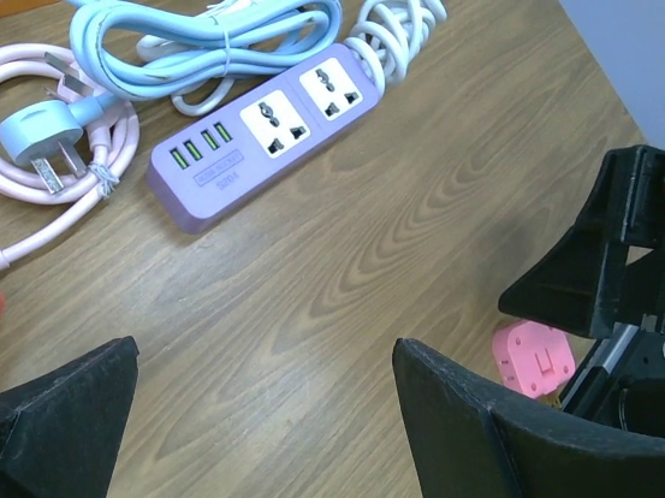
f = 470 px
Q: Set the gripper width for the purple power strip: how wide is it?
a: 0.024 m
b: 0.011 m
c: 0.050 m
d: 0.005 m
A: c
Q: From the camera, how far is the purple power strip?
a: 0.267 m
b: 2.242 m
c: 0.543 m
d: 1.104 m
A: a
